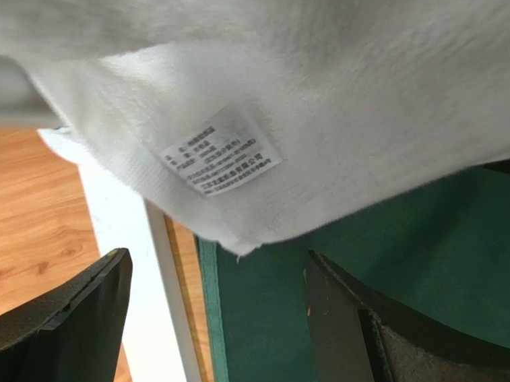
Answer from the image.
Q: Tell me the distance from the viewpoint to the small white tag near (226, 154). Tell me briefly.
A: 6.1 inches.
Q: How wide should I open the fingers to get around the small white tag near (226, 154)? Tell me briefly.
A: 1.3 inches or so.
